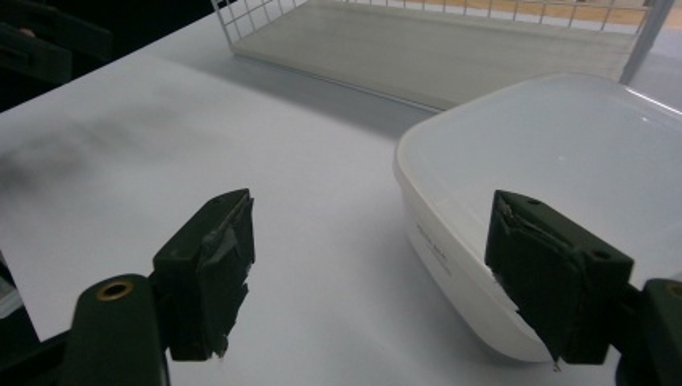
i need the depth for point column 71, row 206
about 28.7 centimetres

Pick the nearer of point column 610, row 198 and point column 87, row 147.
point column 610, row 198

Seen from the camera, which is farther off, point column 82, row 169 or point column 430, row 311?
point column 82, row 169

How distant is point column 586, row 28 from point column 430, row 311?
about 32.0 centimetres

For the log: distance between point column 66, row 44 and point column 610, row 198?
about 40.7 centimetres

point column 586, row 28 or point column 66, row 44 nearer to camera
point column 66, row 44

